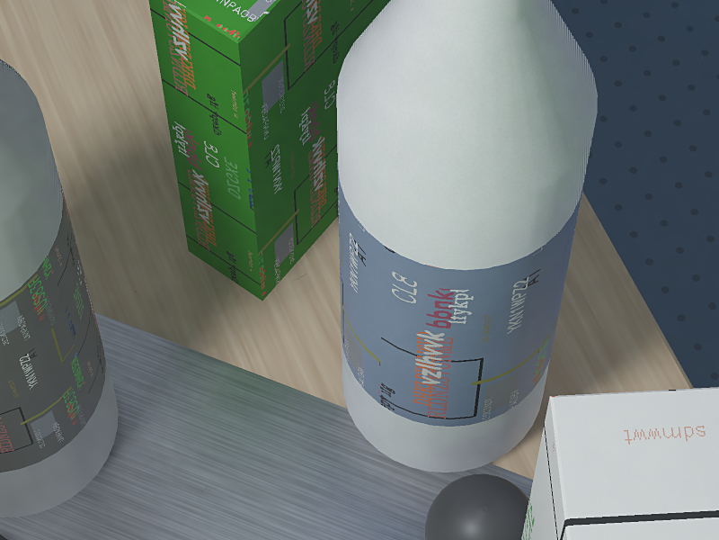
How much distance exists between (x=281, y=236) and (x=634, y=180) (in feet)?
2.620

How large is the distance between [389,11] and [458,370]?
0.145 metres

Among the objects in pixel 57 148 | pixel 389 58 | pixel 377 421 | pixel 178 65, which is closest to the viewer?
pixel 389 58

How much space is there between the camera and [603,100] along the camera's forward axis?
59.20 inches

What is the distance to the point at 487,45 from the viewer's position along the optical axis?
0.498 metres

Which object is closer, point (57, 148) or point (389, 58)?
point (389, 58)

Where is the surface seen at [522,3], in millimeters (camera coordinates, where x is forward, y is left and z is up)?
(493, -43, 70)

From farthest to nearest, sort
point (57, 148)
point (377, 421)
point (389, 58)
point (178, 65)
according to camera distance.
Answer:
point (57, 148) → point (377, 421) → point (178, 65) → point (389, 58)

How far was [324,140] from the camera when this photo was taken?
27.21 inches

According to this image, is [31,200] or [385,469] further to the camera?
[385,469]

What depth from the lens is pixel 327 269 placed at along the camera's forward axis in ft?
2.417

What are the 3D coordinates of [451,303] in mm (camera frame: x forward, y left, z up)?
(579, -28, -10)

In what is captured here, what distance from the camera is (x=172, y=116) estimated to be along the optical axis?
0.656 meters

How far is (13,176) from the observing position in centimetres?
52.6

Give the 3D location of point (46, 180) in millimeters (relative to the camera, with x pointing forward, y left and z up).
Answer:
(545, 91, 26)

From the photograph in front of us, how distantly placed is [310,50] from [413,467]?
0.529 feet

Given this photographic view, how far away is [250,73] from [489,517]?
0.171 metres

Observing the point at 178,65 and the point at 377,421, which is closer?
the point at 178,65

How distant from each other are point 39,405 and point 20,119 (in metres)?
0.124

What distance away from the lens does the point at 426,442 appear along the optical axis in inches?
26.36

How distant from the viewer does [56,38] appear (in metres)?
0.792

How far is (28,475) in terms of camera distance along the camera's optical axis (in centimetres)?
65.5

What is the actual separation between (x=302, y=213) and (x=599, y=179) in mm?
784
